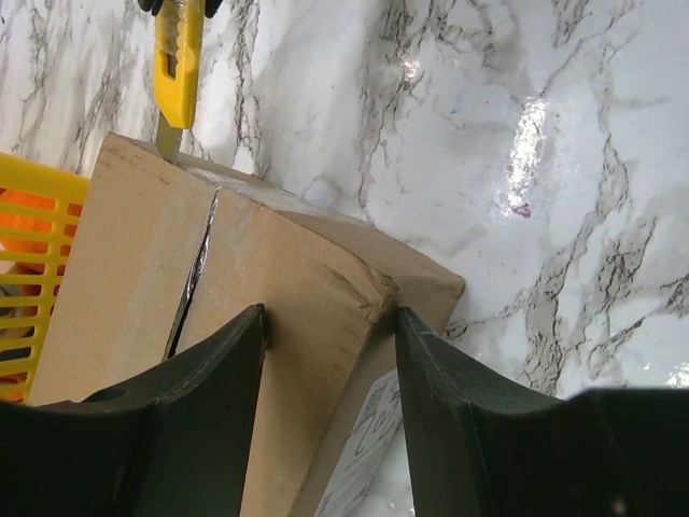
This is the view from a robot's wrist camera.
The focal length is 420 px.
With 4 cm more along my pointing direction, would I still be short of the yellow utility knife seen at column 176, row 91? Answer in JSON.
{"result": true}
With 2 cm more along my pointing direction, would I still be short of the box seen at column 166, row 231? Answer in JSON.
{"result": true}
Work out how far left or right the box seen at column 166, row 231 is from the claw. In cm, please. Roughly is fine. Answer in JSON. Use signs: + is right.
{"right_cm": -7}
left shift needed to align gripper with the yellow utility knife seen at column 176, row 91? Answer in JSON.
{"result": true}
